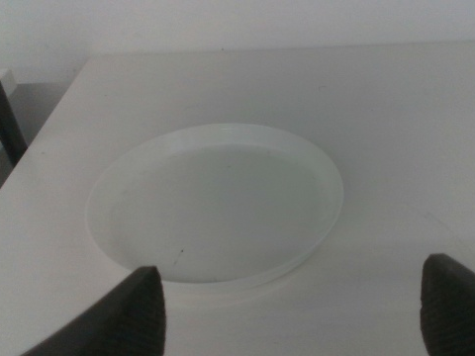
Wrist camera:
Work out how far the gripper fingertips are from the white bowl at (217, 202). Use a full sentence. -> The gap between the jaw tips and the white bowl is about 9.2 inches.
